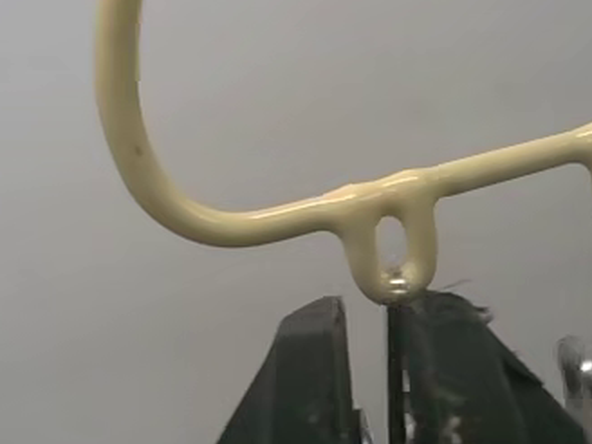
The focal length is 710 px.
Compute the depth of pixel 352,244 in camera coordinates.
4.5 inches
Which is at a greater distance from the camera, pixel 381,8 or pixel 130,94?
pixel 381,8
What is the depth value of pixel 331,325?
3.8 inches
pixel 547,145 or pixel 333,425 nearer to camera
pixel 333,425
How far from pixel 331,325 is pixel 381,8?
27.5 inches
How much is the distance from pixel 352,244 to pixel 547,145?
1.7 inches
